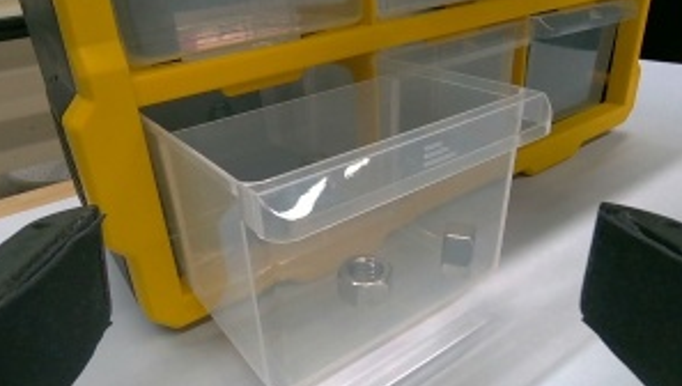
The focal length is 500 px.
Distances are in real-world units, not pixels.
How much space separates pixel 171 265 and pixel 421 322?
0.113 m

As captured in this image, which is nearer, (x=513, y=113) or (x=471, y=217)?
(x=513, y=113)

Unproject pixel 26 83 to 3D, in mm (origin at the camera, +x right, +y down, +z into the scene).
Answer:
(-777, -270, 1153)

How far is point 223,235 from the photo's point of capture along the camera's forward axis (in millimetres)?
159

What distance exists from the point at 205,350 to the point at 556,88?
298mm

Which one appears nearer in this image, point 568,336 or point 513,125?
point 513,125

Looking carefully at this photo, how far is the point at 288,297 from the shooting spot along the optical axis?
160 millimetres

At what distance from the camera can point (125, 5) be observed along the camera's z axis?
0.171 meters

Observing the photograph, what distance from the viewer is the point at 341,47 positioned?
22.9 cm

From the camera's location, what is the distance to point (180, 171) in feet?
0.553

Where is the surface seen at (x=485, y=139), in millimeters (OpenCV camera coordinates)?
(46, -17, 166)

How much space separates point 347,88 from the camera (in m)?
0.237

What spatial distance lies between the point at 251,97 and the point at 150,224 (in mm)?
71

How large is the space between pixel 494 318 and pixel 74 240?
19.8 cm

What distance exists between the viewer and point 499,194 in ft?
0.674

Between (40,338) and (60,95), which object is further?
(60,95)

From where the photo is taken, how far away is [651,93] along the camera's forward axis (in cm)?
50.3
